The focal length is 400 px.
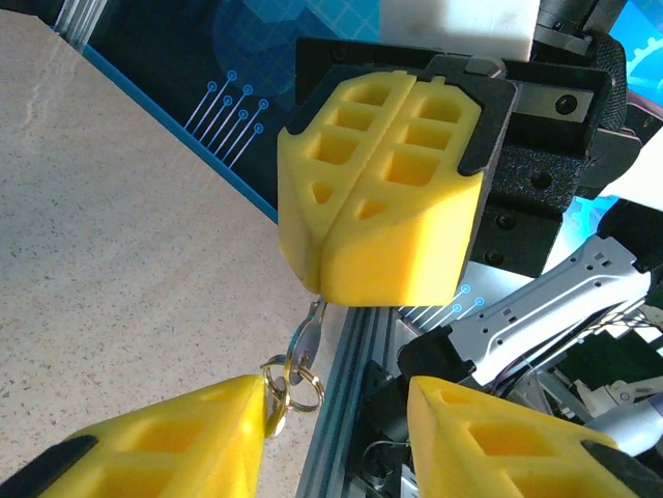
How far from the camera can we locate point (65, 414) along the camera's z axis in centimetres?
28.2

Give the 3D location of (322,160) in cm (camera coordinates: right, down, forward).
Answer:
(-0.2, -2.2, 9.9)

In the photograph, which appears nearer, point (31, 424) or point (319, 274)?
point (319, 274)

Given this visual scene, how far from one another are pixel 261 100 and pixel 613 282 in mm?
595

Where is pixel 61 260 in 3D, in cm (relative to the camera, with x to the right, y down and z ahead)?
(-24.8, 1.1, 36.8)

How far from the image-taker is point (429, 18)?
132 mm

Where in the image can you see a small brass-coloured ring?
[290,380]

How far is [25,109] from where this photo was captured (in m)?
0.481

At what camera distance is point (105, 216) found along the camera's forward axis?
446 millimetres

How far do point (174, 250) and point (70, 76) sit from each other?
1.157ft

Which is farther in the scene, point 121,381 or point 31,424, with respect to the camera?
point 121,381

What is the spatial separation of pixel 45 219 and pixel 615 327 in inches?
30.45

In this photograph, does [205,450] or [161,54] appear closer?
[205,450]

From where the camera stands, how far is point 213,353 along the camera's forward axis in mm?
413

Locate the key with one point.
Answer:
(309, 334)

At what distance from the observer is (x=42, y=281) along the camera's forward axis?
0.341 m

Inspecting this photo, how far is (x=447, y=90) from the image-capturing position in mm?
105

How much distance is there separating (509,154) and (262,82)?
2.153 feet

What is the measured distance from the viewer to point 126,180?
51.6 cm
